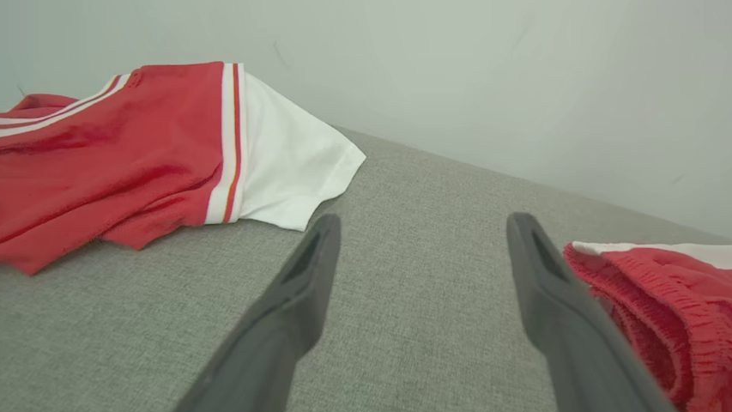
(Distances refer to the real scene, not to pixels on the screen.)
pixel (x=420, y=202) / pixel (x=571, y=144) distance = 324 mm
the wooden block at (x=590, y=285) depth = not visible
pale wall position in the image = (x=555, y=18)
